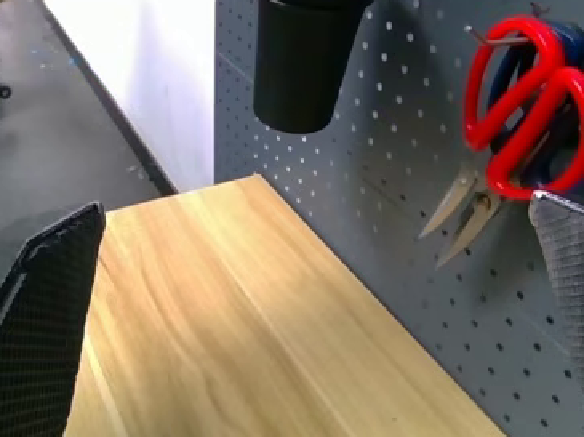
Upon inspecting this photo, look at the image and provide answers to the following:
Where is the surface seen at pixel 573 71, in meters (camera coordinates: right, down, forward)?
(0.131, -0.069, 0.296)

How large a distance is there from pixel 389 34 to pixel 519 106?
163 millimetres

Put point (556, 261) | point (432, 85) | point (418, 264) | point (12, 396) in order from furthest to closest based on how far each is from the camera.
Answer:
point (418, 264) > point (432, 85) > point (556, 261) > point (12, 396)

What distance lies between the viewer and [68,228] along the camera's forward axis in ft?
0.28

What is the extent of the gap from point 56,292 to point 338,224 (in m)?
0.56

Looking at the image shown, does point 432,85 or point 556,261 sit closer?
point 556,261

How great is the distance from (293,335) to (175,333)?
9.8cm

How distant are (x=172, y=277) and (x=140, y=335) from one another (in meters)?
0.07

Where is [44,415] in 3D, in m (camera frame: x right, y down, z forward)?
(-0.030, 0.024, 0.076)

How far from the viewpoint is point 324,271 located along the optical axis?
58.9 cm

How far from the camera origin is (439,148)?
1.503ft

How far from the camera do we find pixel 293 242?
0.62 meters

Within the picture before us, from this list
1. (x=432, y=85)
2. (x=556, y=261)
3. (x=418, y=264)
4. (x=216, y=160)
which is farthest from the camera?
(x=216, y=160)

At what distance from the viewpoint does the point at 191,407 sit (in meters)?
0.47

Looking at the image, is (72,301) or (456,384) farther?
(456,384)

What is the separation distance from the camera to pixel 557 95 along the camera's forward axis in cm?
30.3

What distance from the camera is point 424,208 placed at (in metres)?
0.50

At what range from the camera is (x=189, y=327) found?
1.734 feet

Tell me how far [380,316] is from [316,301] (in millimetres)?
56

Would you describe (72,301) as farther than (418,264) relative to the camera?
No

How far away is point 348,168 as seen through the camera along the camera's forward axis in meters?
0.59

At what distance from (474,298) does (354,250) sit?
158 millimetres

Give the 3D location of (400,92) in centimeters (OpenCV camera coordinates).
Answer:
(8.1, -9.5, 47.3)
